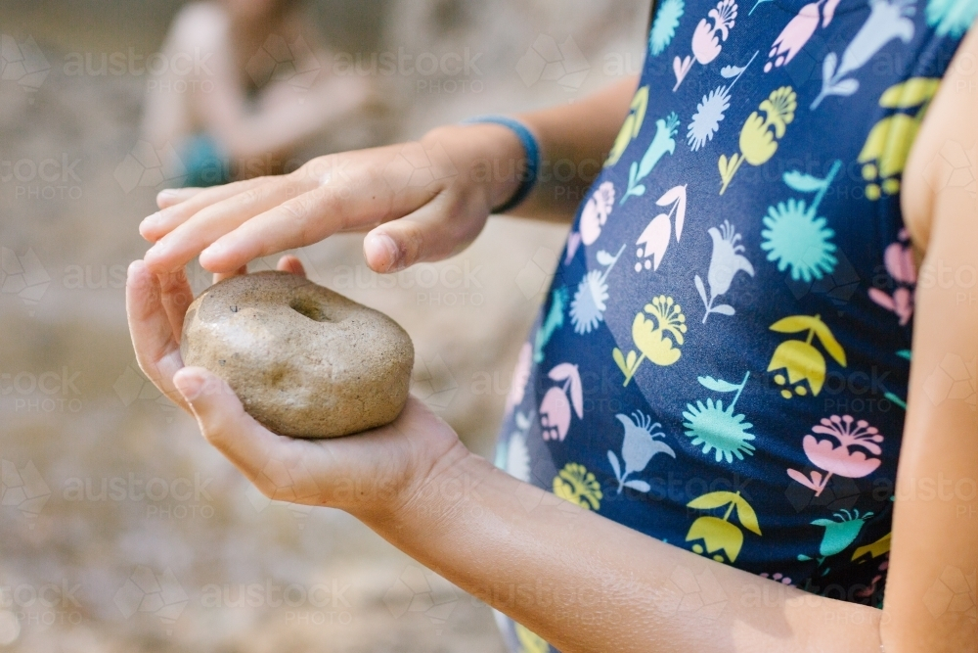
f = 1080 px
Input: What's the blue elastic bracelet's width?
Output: Approximately 4.5cm.
